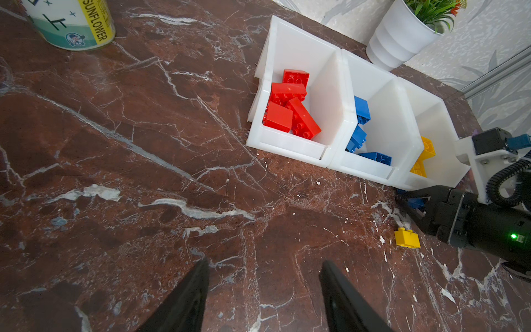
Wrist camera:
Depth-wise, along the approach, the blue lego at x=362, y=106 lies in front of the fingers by 10.1 inches.
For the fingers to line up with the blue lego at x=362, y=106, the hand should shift 6.6 inches right.
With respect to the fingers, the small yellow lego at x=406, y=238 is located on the right.
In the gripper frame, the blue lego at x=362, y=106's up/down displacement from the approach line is 1.2 inches up.
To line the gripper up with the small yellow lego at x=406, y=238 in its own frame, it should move 8.7 inches right and 5.2 inches down.
